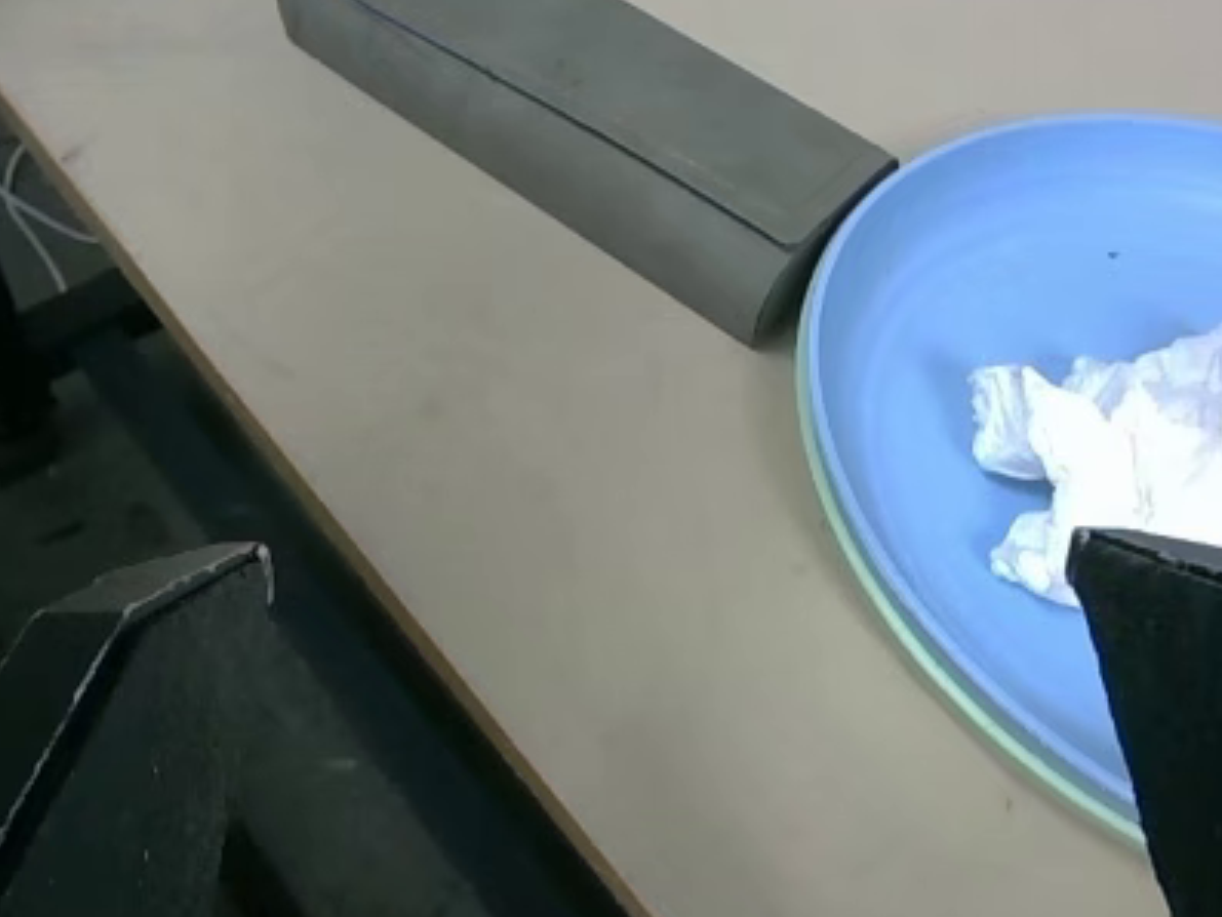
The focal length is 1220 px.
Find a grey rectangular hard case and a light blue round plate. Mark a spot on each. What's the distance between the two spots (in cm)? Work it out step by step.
Grey rectangular hard case: at (574, 96), depth ≈ 27.3 cm
Light blue round plate: at (1161, 296), depth ≈ 27.4 cm
Difference in the image plane ≈ 14.0 cm
Depth difference = 27.4 − 27.3 = 0.1 cm
Distance = √(difference in the image plane² + depth difference²) = √(14.0² + 0.1²) = 14.0 cm
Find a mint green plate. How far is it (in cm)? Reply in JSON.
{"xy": [952, 687], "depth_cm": 20.8}
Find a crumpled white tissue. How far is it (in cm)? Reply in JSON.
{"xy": [1174, 438], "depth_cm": 22.3}
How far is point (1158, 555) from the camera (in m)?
0.09
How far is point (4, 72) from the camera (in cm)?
29.9
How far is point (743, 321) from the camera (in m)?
0.26
